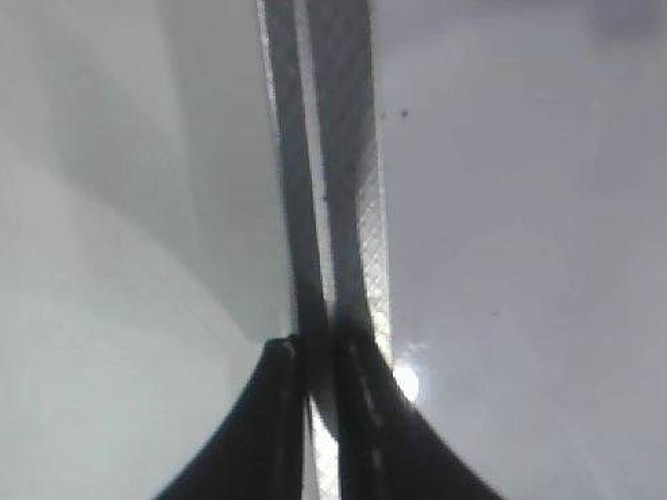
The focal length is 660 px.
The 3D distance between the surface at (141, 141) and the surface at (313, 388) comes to 2.3in.
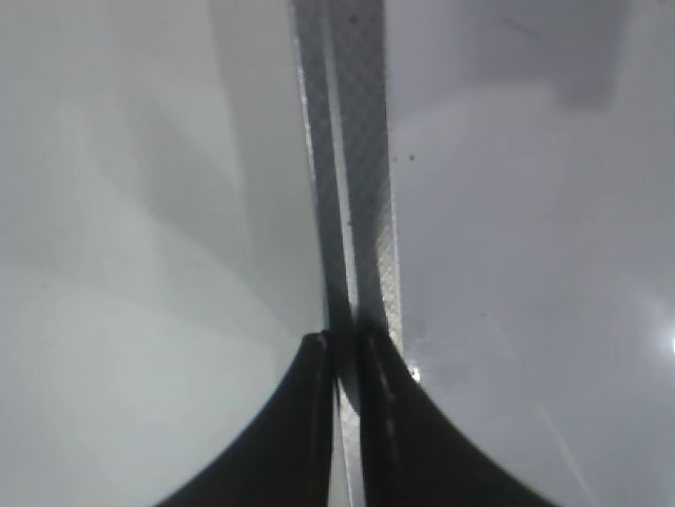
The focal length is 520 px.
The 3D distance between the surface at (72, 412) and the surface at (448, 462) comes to 4.7in.
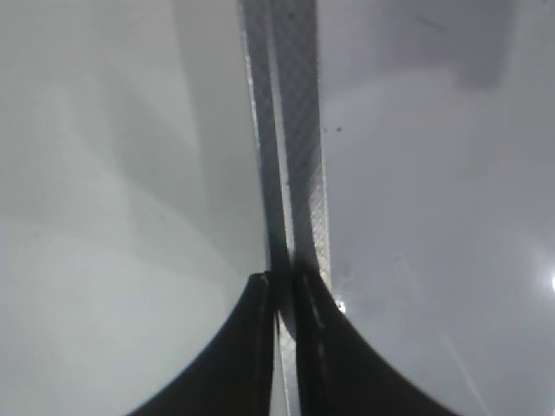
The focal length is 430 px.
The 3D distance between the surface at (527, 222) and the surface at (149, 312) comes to 5.0in.
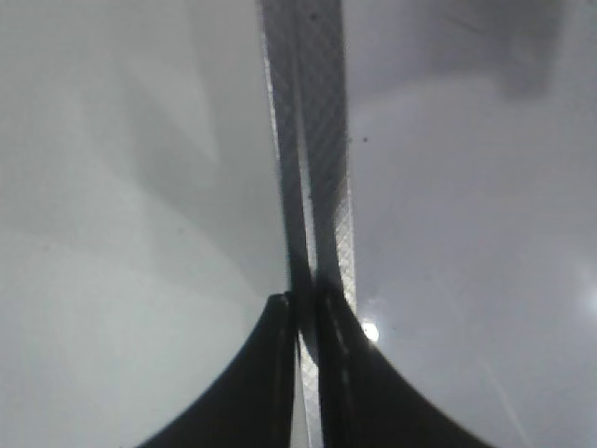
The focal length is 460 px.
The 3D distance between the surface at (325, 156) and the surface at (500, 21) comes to 2.1in.
